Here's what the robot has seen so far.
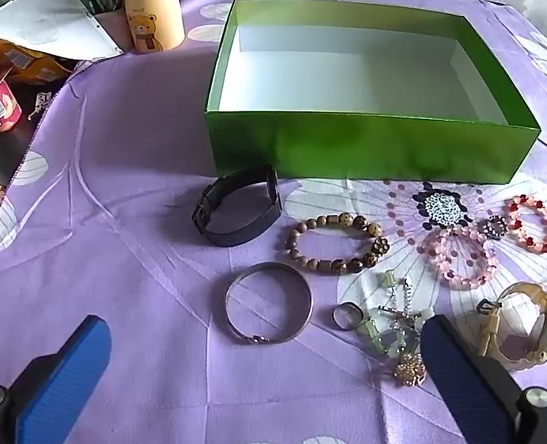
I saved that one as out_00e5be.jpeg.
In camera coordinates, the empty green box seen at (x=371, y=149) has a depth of 281 millimeters.
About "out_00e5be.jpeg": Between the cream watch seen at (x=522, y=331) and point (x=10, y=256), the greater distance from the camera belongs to point (x=10, y=256).
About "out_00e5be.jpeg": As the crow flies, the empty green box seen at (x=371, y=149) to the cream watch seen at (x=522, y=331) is 188 millimeters.
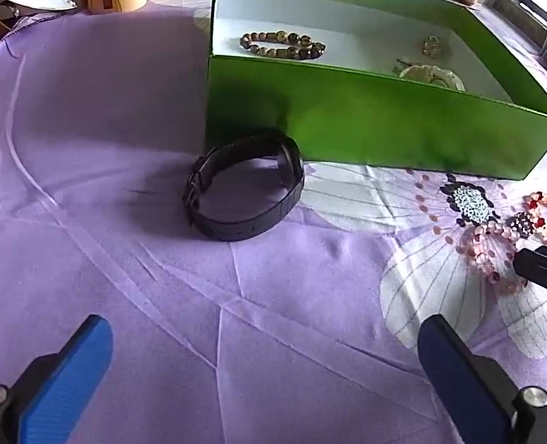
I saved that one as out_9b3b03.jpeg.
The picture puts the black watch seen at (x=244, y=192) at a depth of 220 millimeters.
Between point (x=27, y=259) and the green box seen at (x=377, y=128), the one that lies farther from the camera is the green box seen at (x=377, y=128).
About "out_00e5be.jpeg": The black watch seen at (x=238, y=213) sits 297 millimeters from the camera.
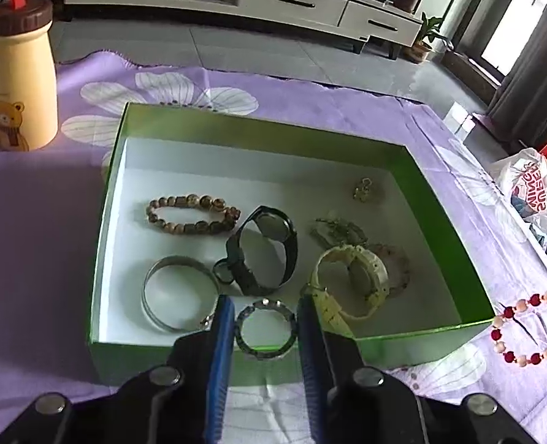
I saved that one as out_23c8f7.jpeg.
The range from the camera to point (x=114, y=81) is 422 millimeters.
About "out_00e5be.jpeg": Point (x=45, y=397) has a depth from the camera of 69 millimeters.
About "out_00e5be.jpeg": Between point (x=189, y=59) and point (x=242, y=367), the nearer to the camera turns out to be point (x=242, y=367).
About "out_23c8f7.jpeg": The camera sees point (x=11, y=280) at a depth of 222 millimeters.
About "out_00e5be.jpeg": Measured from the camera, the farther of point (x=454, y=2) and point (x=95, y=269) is point (x=454, y=2).
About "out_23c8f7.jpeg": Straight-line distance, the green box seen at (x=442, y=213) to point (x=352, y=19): 1963 millimeters.
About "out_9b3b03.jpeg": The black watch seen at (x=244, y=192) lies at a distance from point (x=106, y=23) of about 252 millimeters.
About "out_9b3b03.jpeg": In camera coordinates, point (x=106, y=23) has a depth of 312 millimeters.
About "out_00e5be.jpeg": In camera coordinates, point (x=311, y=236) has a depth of 285 millimeters.
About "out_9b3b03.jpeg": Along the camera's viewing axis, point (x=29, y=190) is 192 millimeters out.
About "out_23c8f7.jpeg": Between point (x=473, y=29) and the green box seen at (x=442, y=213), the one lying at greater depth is point (x=473, y=29).
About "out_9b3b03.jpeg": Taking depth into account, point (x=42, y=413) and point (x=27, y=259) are 134 millimeters apart.
